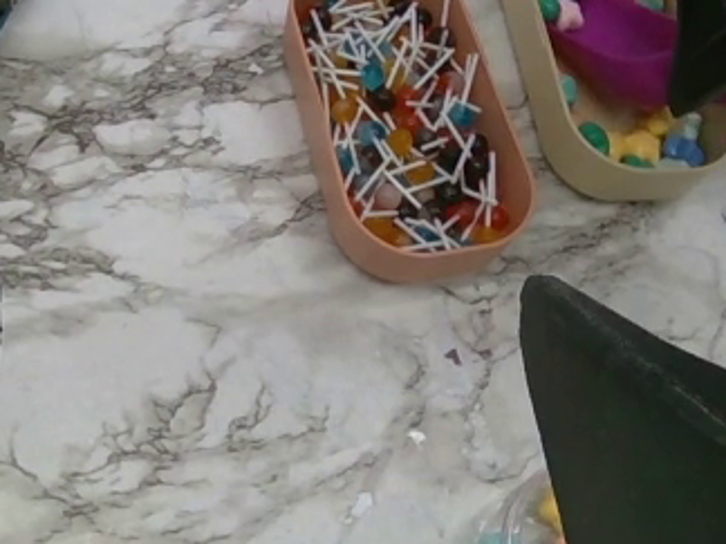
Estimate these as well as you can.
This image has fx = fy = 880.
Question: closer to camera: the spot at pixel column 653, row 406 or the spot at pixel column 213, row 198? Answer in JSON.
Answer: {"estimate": "spot at pixel column 653, row 406"}

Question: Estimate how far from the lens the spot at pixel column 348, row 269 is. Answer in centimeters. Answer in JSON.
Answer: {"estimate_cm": 45.9}

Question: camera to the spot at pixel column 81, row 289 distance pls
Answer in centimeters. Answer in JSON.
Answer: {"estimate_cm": 42.4}

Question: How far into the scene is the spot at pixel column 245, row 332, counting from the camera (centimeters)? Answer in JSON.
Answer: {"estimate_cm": 43.4}

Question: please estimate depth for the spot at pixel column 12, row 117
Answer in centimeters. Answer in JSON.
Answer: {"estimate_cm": 45.3}

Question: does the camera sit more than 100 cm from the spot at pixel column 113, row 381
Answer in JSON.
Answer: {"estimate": false}

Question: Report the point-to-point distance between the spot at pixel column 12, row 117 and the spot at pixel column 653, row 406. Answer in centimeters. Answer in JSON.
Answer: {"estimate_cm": 42.8}

